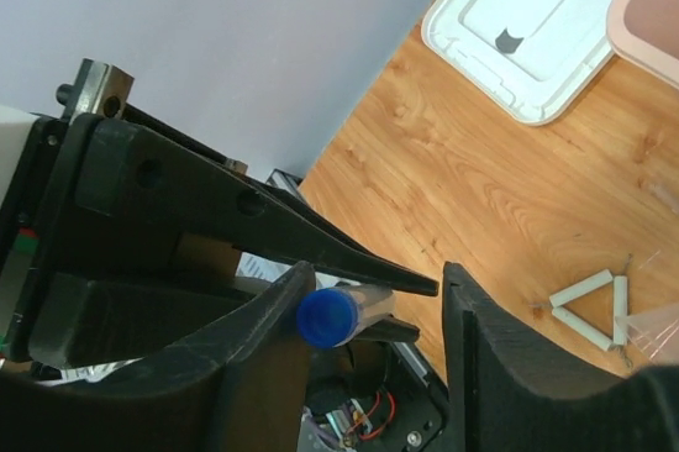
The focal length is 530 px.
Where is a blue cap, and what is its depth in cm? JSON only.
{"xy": [326, 313], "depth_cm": 12.0}
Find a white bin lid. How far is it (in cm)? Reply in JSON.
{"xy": [515, 16], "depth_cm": 56.0}
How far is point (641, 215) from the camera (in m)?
0.443
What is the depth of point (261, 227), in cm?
15.7
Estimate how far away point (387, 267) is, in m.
0.184
